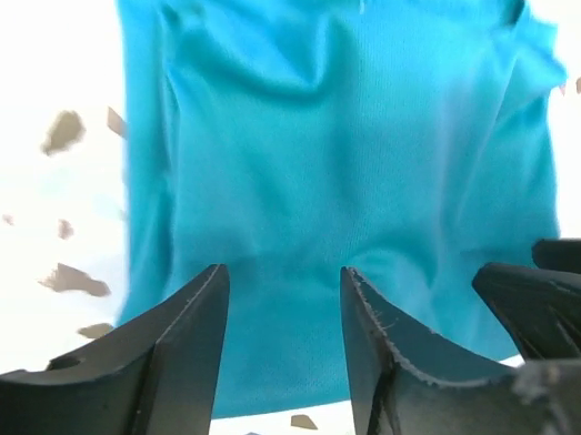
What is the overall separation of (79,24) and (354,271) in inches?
5.45

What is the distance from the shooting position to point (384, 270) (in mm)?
195

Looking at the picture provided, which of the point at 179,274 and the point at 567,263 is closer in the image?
the point at 179,274

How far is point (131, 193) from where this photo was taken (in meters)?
0.180

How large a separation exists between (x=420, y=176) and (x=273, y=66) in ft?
0.260

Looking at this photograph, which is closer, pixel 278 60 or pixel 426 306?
pixel 278 60

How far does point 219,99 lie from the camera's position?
0.538 feet

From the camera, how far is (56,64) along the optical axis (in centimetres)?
16.5

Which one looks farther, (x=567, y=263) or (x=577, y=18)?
(x=577, y=18)

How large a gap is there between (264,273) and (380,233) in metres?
0.053

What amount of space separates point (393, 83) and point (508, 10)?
109mm

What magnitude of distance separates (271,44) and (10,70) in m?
0.097

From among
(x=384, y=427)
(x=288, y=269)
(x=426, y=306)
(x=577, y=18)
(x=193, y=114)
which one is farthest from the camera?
(x=577, y=18)

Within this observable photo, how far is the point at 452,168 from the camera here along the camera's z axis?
0.200 metres

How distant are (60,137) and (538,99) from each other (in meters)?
0.222

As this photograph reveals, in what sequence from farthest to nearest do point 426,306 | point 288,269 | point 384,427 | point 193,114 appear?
point 426,306, point 288,269, point 193,114, point 384,427

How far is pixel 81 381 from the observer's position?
2.22 inches

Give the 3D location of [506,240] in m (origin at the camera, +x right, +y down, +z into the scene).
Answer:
(0.116, 0.012, 0.227)

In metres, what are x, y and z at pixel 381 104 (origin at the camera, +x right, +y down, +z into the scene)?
(0.037, -0.045, 0.171)

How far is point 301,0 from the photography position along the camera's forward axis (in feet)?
0.605

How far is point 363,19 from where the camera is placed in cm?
16.3

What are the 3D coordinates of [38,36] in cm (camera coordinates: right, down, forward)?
(-9.4, -6.8, 16.1)

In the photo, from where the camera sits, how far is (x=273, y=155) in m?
0.173
